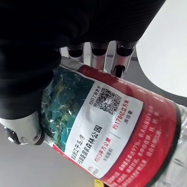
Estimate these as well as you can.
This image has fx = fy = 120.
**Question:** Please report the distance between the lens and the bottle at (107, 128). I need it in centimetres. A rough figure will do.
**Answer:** approx. 7 centimetres

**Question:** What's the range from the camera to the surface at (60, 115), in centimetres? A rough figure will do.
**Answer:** approx. 8 centimetres

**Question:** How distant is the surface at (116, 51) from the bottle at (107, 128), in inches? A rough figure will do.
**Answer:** approx. 3 inches

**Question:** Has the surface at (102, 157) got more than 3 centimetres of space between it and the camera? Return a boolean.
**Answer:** true

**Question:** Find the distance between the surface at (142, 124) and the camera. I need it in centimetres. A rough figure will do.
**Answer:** approx. 7 centimetres

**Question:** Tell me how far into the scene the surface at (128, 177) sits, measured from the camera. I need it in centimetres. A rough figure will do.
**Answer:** approx. 7 centimetres

